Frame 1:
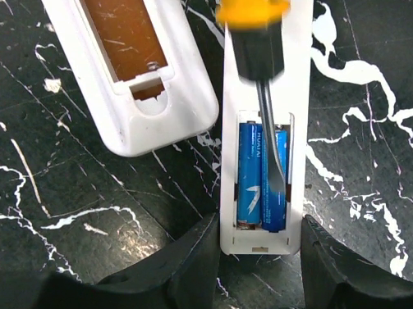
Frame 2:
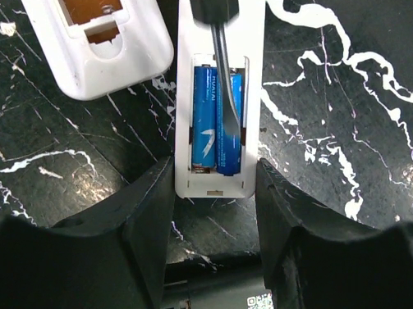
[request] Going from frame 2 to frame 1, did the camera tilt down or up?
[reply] up
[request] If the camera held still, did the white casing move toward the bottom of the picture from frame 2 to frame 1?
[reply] yes
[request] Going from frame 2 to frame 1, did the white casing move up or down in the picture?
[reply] down
